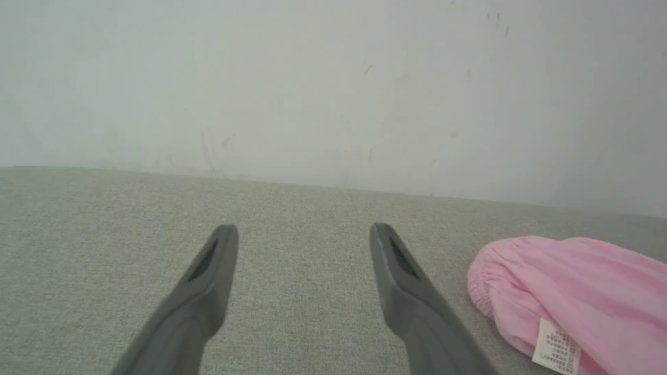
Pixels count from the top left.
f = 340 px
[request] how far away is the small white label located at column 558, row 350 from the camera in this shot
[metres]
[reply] Around 0.194 metres.
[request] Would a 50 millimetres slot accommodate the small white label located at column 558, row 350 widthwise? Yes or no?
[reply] yes
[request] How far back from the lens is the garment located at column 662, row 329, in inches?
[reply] About 7.4 inches from the camera.
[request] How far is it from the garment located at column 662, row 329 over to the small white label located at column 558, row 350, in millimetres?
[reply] Straight line: 62 millimetres.
